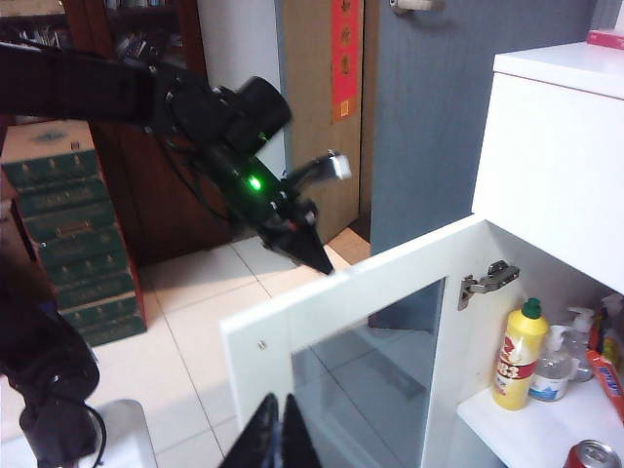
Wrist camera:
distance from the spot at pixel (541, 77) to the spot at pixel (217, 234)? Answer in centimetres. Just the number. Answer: 188.5
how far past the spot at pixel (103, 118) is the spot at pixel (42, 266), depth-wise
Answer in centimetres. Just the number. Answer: 106.3
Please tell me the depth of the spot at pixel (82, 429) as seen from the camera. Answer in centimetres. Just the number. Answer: 44.6
